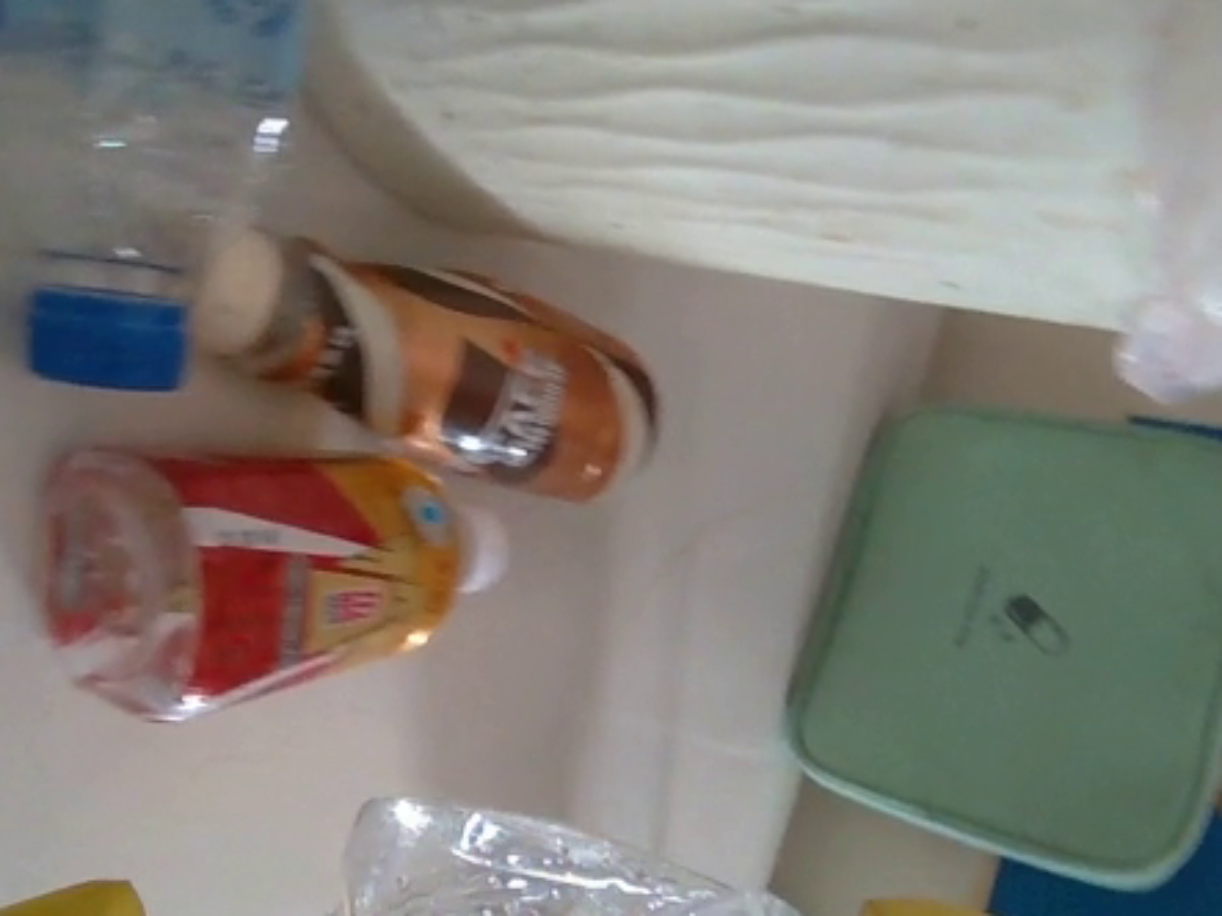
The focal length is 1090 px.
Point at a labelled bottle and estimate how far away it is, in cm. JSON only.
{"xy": [208, 580], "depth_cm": 22.8}
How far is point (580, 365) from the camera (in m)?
0.321
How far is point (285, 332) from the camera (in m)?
0.262
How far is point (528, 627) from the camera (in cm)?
43.4
